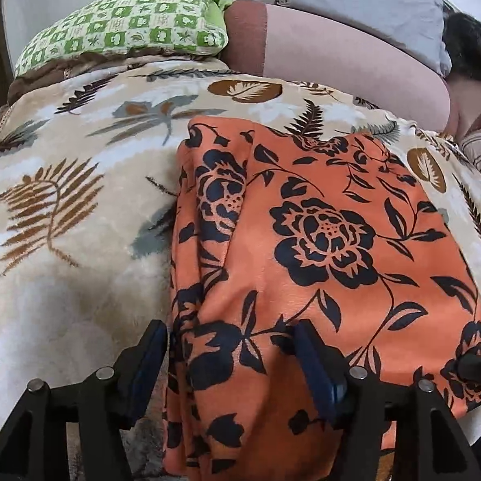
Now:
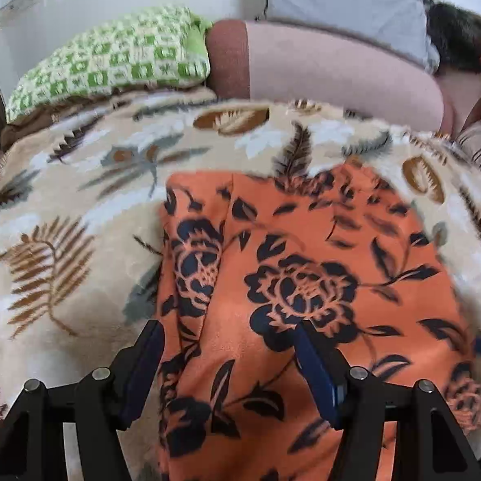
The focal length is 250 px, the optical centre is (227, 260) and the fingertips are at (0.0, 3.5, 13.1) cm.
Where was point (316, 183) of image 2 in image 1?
[331, 145]
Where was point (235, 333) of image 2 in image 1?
[260, 262]
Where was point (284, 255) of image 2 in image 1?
[306, 196]
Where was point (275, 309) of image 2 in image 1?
[299, 243]
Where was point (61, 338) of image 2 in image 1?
[60, 269]
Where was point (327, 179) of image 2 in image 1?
[341, 143]
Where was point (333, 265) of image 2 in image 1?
[351, 213]
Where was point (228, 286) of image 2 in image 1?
[254, 215]
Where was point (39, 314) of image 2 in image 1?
[36, 247]
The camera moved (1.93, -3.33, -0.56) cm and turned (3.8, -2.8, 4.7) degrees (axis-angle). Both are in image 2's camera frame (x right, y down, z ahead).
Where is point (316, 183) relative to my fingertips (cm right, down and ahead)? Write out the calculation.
Match in image 1: (331, 145)
Lens distortion: too large to triangulate
Depth ≈ 21.9 cm
Right of the camera ≈ 8.4 cm
Down from the camera ≈ -7.2 cm
From the fingertips = (right, down, depth) - fingertips = (8.4, -7.2, 21.9) - (0.0, 3.5, 13.1) = (8.4, -10.7, 8.8) cm
Between the fingers? no
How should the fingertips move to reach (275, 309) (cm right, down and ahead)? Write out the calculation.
Match in image 1: (299, 243)
Lens distortion: small
With the camera's turn undone = (299, 243) rotated by (-3.8, 2.8, -4.7) degrees = (311, 253)
Shift in y = 253 - 309 = -56 px
Pixels from centre = 253 - 260 = -7 px
Depth = (focal length * move down - pixels from centre * move ahead) / shift = (250 * (-3.33) - (-7) * (-0.56)) / (-56) = (-832.5 - 3.92) / (-56) = -836.42 / (-56) = 14.9 cm
Right of the camera = (x - centre x) * depth / focal length = (275 - 227) * 14.9 / 250 = 2.9 cm
Down from the camera = (y - centre y) * depth / focal length = (309 - 260) * 14.9 / 250 = 2.9 cm
From the fingertips = (right, down, depth) - fingertips = (2.9, 2.9, 14.9) - (0.0, 3.5, 13.1) = (2.9, -0.6, 1.8) cm
Between the fingers? no
